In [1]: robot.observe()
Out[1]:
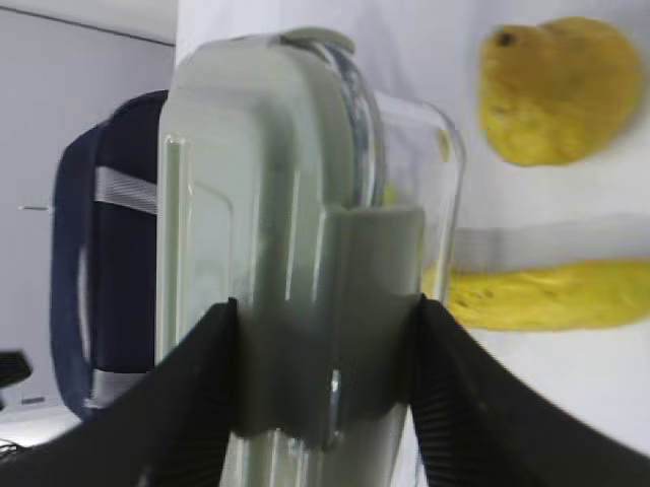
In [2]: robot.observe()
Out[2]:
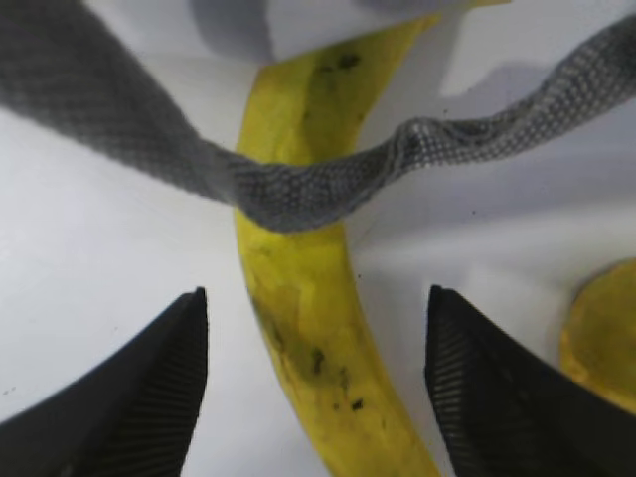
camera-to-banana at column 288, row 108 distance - 142 millimeters
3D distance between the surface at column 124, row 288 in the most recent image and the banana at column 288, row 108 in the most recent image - 89 millimeters
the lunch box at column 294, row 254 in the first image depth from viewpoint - 98 millimeters
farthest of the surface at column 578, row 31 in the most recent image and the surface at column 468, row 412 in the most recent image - the surface at column 578, row 31 in the most recent image
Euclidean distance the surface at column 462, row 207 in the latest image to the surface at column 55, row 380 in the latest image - 161 millimeters
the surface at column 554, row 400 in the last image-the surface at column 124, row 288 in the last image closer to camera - the surface at column 554, row 400 in the last image
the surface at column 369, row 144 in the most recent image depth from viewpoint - 169 millimeters
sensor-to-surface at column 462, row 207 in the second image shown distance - 176 millimeters
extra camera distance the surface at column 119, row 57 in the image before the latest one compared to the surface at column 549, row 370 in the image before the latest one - 787 millimeters
